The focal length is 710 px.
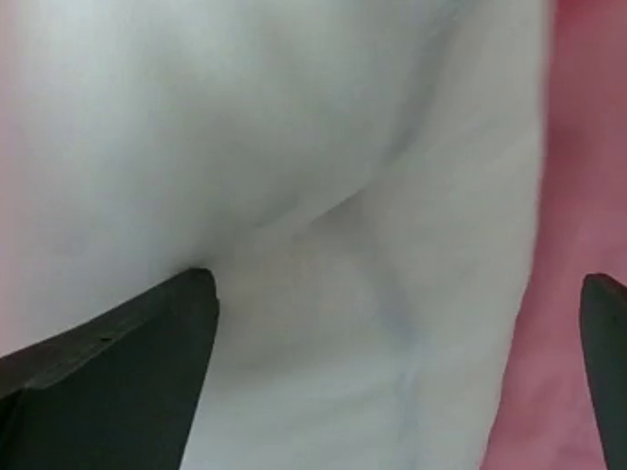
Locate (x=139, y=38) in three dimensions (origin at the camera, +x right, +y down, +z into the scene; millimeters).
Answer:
(-37, -42, 156)

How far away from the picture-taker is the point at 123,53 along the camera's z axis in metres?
0.158

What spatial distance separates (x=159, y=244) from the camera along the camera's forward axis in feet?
0.557

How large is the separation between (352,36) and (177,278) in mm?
64

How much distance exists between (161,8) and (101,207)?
4.7 centimetres

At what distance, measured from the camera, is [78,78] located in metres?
0.163

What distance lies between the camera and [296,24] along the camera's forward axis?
154mm

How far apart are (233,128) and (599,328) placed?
88 millimetres

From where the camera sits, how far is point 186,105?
15.7cm

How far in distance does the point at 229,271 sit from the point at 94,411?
7.9 centimetres

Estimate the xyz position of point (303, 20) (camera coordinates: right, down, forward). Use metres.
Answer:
(-0.002, -0.047, 0.154)

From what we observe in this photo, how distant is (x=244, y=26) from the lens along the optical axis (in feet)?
0.506

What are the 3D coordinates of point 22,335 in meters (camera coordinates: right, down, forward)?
(-0.070, 0.024, 0.187)

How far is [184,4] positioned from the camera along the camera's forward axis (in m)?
0.154

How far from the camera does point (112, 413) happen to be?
10.8 centimetres

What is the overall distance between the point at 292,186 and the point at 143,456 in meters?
0.071

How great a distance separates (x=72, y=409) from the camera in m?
0.097

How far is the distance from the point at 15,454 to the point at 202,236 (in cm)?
8.9
